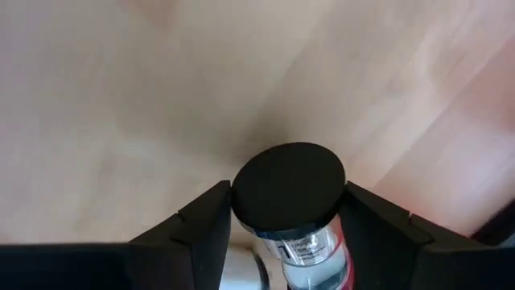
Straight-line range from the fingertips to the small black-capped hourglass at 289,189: 1.0 cm.
